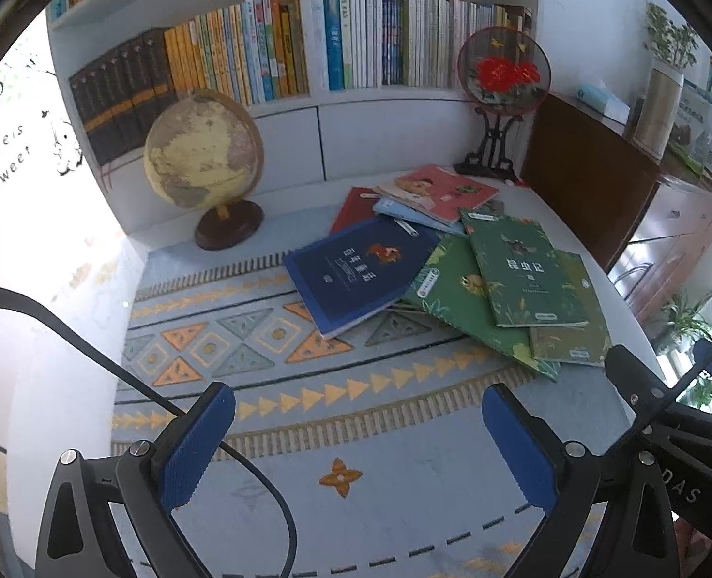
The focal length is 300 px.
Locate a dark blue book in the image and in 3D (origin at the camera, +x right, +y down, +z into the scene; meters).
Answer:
(359,271), at (0.005, -0.024, 0.413)

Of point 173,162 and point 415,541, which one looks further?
point 173,162

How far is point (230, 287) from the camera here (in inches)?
16.78

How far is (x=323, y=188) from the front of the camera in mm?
592

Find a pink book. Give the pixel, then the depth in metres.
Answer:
(435, 190), 0.531 metres

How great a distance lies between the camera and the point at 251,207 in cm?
52.7

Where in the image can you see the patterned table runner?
[311,440]

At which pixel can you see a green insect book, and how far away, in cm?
[524,271], 38.4 cm

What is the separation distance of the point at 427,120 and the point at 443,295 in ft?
1.353

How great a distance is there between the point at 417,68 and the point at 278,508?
0.762 m

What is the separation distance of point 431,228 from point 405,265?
9.3 centimetres

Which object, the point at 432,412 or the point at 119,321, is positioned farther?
the point at 119,321

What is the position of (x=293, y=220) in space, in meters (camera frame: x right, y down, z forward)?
(-0.114, -0.124, 0.522)

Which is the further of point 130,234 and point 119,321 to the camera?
point 130,234

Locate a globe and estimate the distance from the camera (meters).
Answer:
(204, 155), 0.332 meters

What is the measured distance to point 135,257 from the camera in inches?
19.53

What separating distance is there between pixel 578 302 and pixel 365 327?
323 millimetres

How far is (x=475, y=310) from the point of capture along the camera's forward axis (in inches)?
13.71

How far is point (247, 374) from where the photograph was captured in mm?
337

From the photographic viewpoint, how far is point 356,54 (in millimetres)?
450

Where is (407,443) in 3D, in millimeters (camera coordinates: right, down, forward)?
(54, 163, 280)

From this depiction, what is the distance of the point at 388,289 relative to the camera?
387mm
